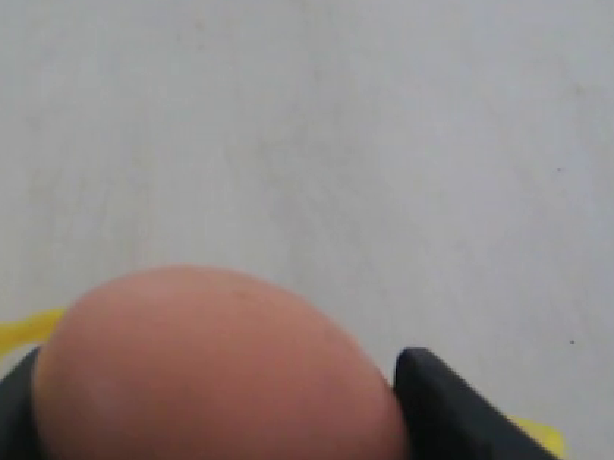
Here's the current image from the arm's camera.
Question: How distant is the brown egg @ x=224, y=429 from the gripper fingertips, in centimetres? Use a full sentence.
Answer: The brown egg @ x=224, y=429 is located 3cm from the end effector's fingertips.

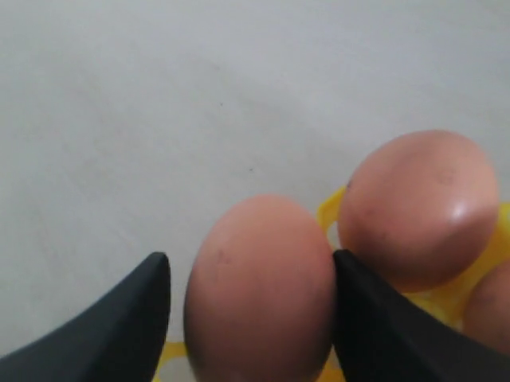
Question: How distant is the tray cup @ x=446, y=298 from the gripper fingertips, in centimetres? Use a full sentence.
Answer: The tray cup @ x=446, y=298 is located 7cm from the end effector's fingertips.

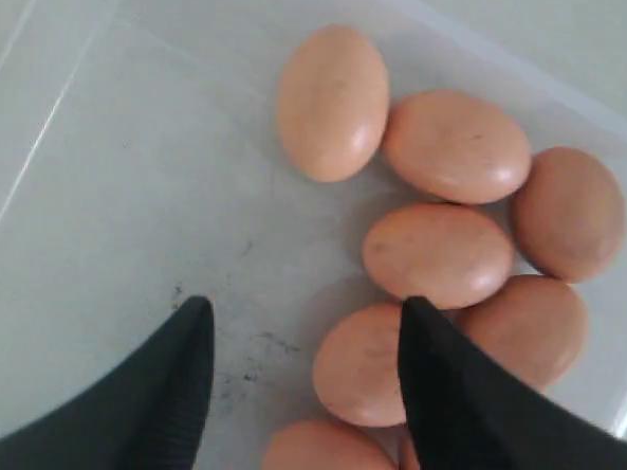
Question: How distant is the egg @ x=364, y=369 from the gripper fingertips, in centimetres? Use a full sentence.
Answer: The egg @ x=364, y=369 is located 8cm from the end effector's fingertips.

